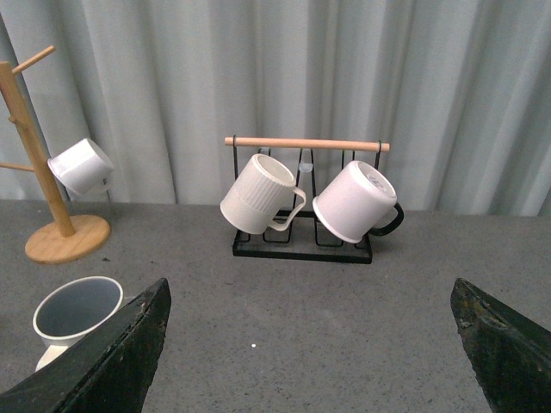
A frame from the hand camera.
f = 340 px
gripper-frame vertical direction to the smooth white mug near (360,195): down
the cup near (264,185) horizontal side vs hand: left
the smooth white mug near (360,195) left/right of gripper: right
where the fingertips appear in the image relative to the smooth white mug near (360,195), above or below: below
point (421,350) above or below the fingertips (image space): below
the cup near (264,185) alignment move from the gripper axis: 25 mm left, then 136 mm down
